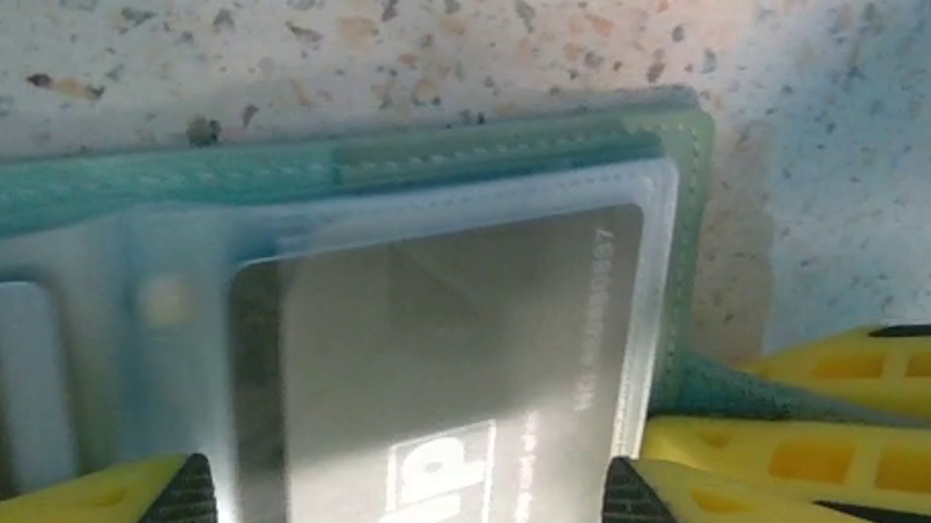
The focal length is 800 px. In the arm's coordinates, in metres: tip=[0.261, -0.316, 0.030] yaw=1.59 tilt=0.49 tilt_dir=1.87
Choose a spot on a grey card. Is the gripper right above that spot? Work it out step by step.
Grey card: at (439, 372)
Where the gripper would land: (382, 460)
Error right in the picture ≈ 0.007 m
Error up in the picture ≈ 0.011 m
Picture right, in the arm's axes = (cos(yaw), sin(yaw)) = (cos(1.59), sin(1.59)) = (-0.019, 1.000)
Picture up, in the arm's axes = (-sin(yaw), cos(yaw)) = (-1.000, -0.019)
Move = error right × picture right + error up × picture up = 0.007 × (-0.019, 1.000) + 0.011 × (-1.000, -0.019) = (-0.011, 0.007) m
Target = tip + move = (0.261, -0.316) + (-0.011, 0.007) = (0.250, -0.309) m
Distance to move = √((-0.011)² + 0.007²) = 0.013 m
Lined up (within 0.02 m)? 0.013 < 0.02, so yes
